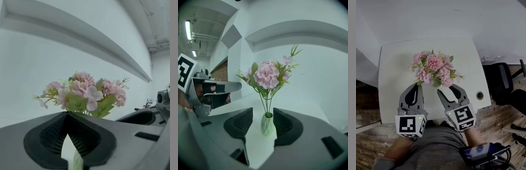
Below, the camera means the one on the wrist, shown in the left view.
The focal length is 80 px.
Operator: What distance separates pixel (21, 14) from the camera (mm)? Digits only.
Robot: 245
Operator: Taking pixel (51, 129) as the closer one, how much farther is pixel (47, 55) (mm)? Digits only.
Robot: 351
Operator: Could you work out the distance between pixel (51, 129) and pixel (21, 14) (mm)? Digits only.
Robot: 626
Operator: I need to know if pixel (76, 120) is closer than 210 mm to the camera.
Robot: yep
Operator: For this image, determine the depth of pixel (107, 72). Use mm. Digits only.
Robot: 851
